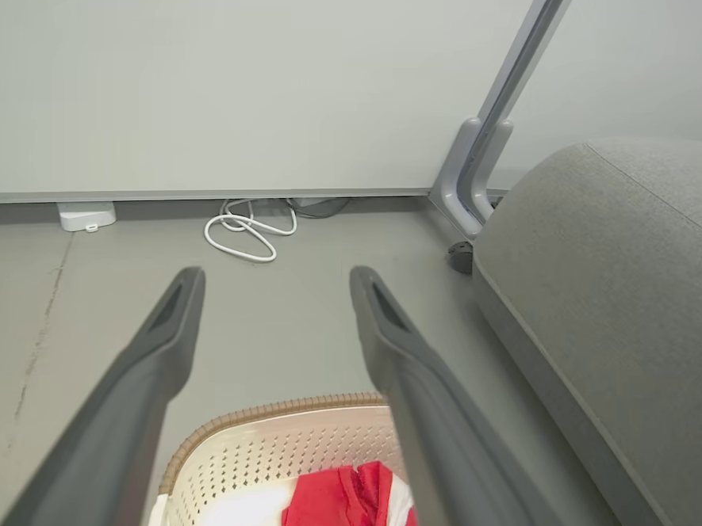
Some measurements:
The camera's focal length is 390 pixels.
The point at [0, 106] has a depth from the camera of 17.9 in.
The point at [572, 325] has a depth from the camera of 19.4 in.
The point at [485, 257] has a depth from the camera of 24.5 in.
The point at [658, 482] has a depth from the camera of 16.1 in.
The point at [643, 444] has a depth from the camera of 16.6 in.
